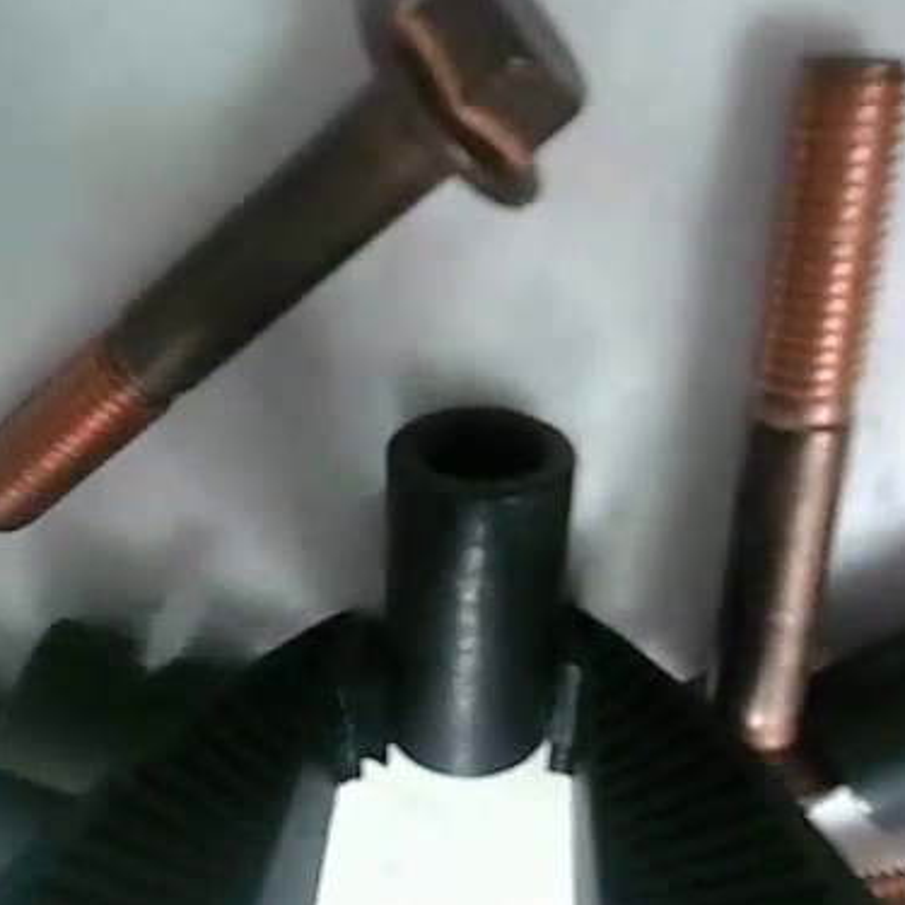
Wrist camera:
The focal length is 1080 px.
how wide would u say the black sleeve is
Report lengths in cm. Answer in JSON.
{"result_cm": 1.8}
Measure the black sleeve for me, longest side. Report lengths in cm. Answer in JSON.
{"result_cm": 4.1}
Using depth, how far is the hex-headed bolt at pixel (276, 240) from the black sleeve at pixel (481, 577) (cm)? Answer in JSON.
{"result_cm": 3.7}
